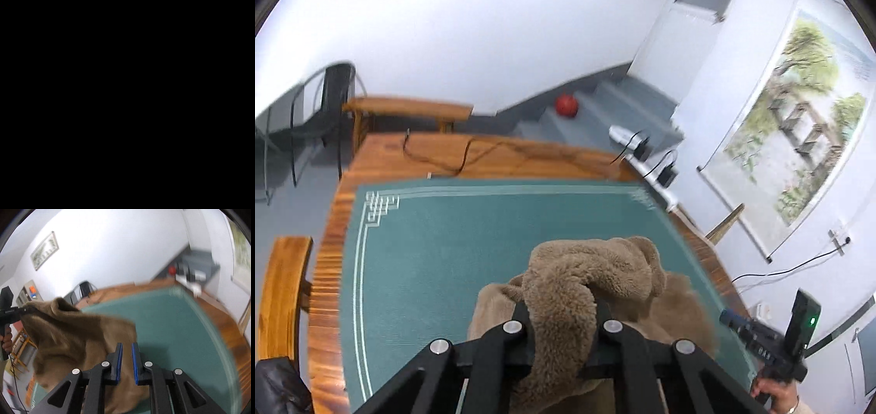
The segment joining the green mat seen at x=180, y=328 and the spot at x=127, y=256 has a length of 171 cm.
From where the picture was taken, the green mat seen at x=180, y=328 is about 29 cm away.
In this image, the depth of the spot at x=163, y=268 is roughly 158 cm.
From the lens, the spot at x=166, y=296 is about 46 cm away.
The spot at x=138, y=264 appears at a camera distance of 159 cm.
Of the spot at x=193, y=325 and the spot at x=147, y=303, the one farther from the camera is the spot at x=147, y=303.
